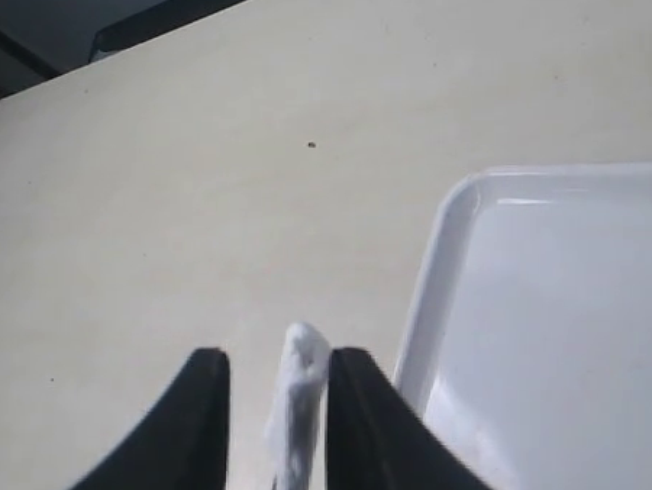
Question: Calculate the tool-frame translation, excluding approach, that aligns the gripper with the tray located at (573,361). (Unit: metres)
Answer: 0.133 metres to the right and 0.106 metres down

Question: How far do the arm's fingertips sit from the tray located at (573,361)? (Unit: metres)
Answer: 0.245 metres

